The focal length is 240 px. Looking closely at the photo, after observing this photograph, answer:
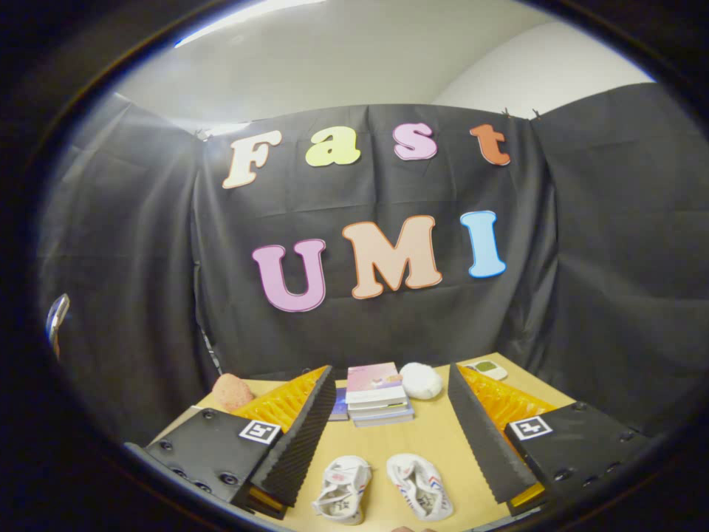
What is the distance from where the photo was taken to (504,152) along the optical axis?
1007 millimetres

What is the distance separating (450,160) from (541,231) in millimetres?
617

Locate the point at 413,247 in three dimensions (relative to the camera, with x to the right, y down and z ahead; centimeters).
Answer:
(24.1, -9.1, 98.0)

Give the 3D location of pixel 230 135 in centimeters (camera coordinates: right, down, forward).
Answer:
(-70.0, -78.8, 98.8)

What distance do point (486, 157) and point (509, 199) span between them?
283 mm

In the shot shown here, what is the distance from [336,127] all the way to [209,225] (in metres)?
0.79

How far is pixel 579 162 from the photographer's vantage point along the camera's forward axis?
0.68 m

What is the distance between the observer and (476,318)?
949 millimetres

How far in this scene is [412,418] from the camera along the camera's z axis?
0.52 m

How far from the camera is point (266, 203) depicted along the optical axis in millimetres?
998

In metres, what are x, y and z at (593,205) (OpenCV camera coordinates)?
(1.048, -0.341, 0.655)

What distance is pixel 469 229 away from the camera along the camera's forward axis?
976 millimetres

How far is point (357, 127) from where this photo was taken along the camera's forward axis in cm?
100.7

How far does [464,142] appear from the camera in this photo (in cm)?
100.7

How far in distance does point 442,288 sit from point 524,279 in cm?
43.2

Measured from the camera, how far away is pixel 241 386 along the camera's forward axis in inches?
27.15

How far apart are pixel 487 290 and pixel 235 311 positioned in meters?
1.14

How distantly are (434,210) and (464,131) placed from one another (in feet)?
1.95
